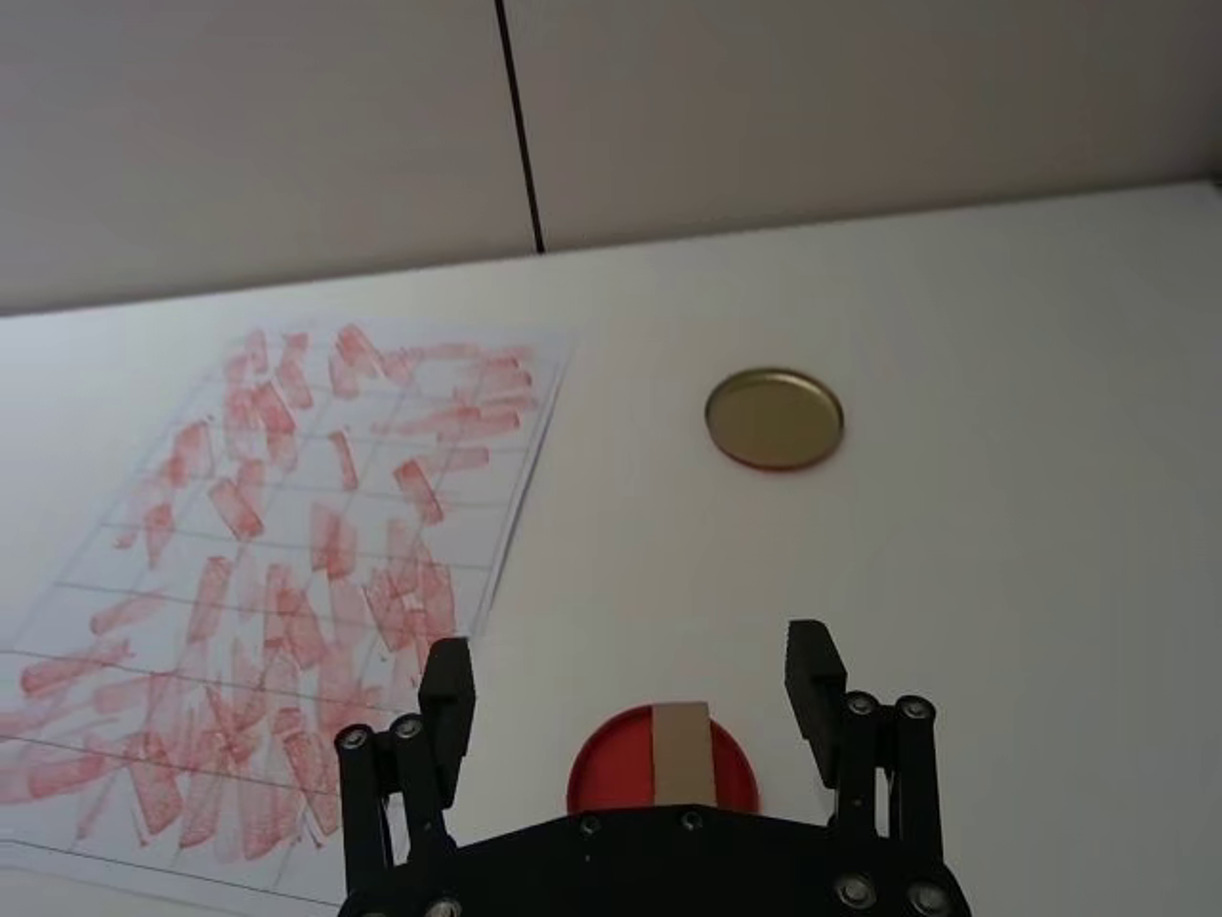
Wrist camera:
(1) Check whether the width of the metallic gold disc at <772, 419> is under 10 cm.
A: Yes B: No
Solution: A
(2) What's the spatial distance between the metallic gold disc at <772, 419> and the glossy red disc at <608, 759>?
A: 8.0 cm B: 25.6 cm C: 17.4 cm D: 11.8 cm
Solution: C
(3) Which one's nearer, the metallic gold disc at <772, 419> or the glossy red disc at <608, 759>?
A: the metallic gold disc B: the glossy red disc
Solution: B
